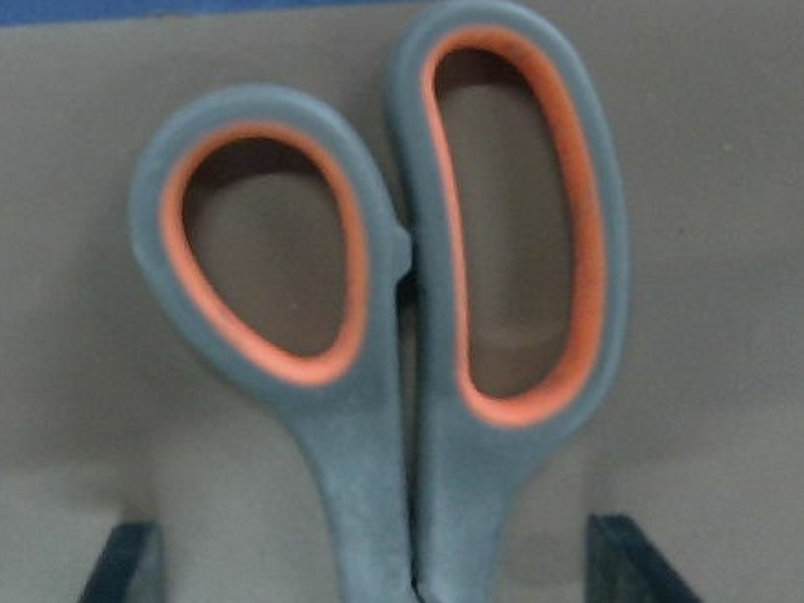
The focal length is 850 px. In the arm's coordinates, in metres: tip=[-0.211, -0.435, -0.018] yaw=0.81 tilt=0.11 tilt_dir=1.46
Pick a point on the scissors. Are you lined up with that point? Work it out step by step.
Scissors: at (417, 569)
Where the gripper would land: (369, 553)
Error right in the picture ≈ 0.006 m
Error up in the picture ≈ 0.002 m
Picture right, in the arm's axes = (cos(yaw), sin(yaw)) = (cos(0.81), sin(0.81)) = (0.689, 0.724)
Picture up, in the arm's axes = (-sin(yaw), cos(yaw)) = (-0.724, 0.689)
Move = error right × picture right + error up × picture up = 0.006 × (0.689, 0.724) + 0.002 × (-0.724, 0.689) = (0.003, 0.006) m
New position = tip + move = (-0.211, -0.435) + (0.003, 0.006) = (-0.208, -0.429) m
Distance to move = √(0.003² + 0.006²) = 0.007 m
Lined up (within 0.02 m)? 0.007 < 0.02, so yes
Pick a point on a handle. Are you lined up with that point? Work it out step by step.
Handle: at (481, 444)
Where the gripper would land: (369, 553)
Error right in the picture ≈ 0.017 m
Error up in the picture ≈ 0.026 m
Picture right, in the arm's axes = (cos(yaw), sin(yaw)) = (cos(0.81), sin(0.81)) = (0.689, 0.724)
Picture up, in the arm's axes = (-sin(yaw), cos(yaw)) = (-0.724, 0.689)
Move = error right × picture right + error up × picture up = 0.017 × (0.689, 0.724) + 0.026 × (-0.724, 0.689) = (-0.007, 0.030) m
New position = tip + move = (-0.211, -0.435) + (-0.007, 0.030) = (-0.218, -0.405) m
Distance to move = √((-0.007)² + 0.030²) = 0.031 m
Lined up (within 0.02 m)? 0.031 ≥ 0.02, so no
